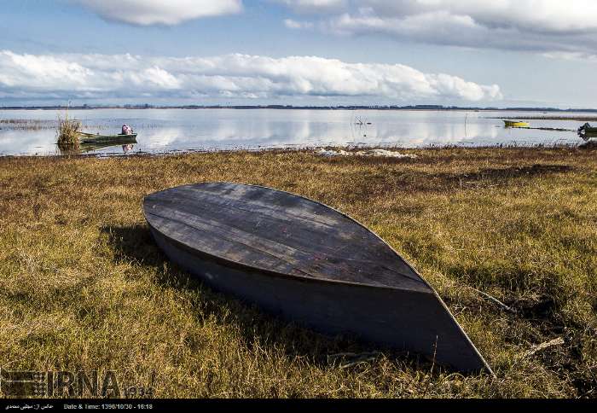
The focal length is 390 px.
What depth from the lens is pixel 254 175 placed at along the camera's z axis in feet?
47.0

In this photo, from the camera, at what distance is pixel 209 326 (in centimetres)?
372

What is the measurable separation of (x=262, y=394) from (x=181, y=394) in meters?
0.57

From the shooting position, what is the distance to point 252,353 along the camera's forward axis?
3.31 metres

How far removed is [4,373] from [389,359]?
2.95m

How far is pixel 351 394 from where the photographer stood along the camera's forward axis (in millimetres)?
2848

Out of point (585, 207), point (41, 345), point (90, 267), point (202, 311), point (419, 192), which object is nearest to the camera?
point (41, 345)

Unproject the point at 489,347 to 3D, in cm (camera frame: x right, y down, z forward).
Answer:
(163, 121, 338)

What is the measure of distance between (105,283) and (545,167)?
596 inches

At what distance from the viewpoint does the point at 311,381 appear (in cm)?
295

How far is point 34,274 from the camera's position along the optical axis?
459 centimetres

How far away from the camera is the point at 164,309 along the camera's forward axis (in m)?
4.01

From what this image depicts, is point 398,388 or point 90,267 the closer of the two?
point 398,388

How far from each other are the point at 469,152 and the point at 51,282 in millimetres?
24576

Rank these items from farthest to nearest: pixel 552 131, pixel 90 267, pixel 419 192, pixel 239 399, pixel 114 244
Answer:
pixel 552 131 → pixel 419 192 → pixel 114 244 → pixel 90 267 → pixel 239 399

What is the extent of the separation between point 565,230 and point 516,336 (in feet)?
10.7

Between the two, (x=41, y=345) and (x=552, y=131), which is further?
(x=552, y=131)

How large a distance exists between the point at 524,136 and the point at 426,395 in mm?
53298

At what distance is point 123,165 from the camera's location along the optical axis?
17078 millimetres

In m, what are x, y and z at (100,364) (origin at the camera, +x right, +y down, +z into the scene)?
(-1.56, 1.25, 3.11)

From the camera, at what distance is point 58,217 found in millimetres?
7953

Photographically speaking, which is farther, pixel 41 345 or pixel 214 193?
pixel 214 193

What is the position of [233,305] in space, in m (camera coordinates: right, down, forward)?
(-0.67, 1.02, 4.08)
